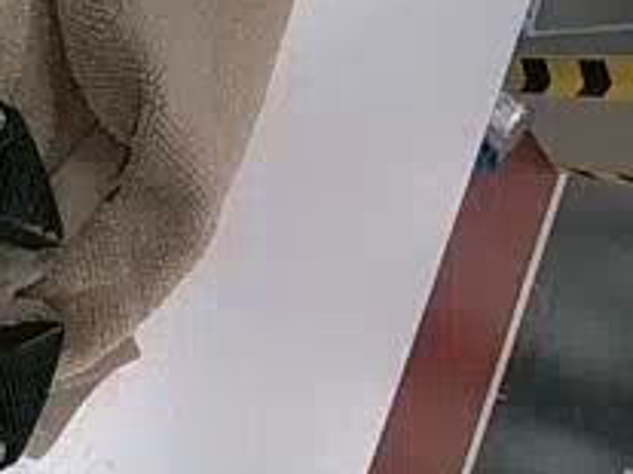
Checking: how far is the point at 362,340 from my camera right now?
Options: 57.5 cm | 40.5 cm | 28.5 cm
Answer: 40.5 cm
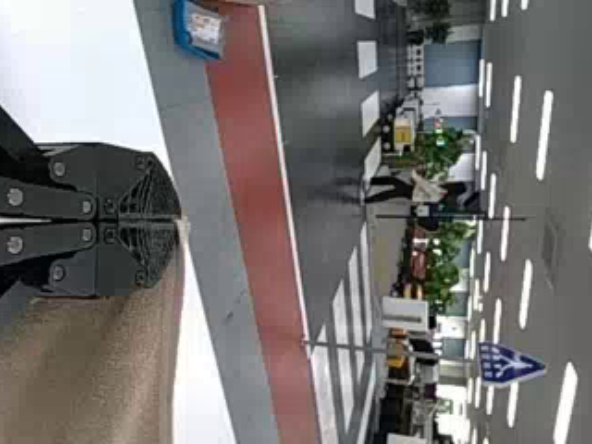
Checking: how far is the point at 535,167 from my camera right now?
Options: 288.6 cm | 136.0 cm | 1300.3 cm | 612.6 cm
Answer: 612.6 cm
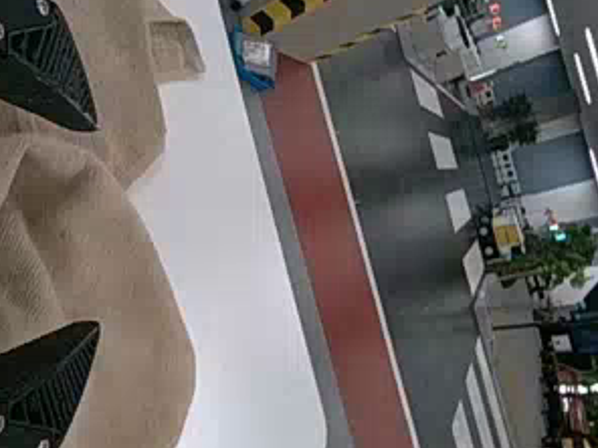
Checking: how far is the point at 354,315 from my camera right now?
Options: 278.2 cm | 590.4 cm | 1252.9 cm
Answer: 278.2 cm
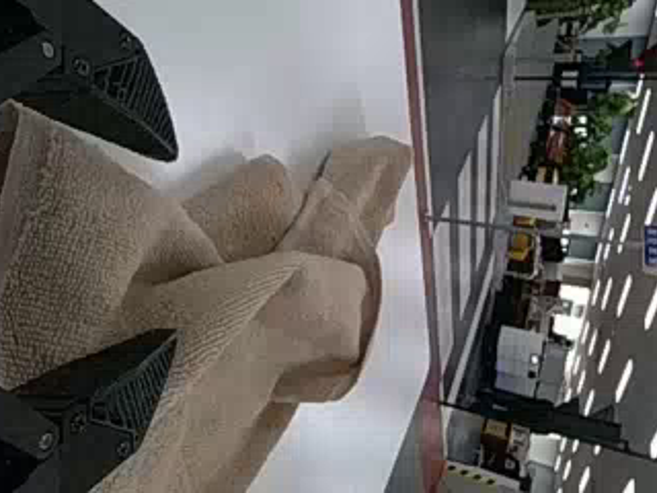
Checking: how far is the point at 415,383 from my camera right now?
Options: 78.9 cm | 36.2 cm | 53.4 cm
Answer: 78.9 cm
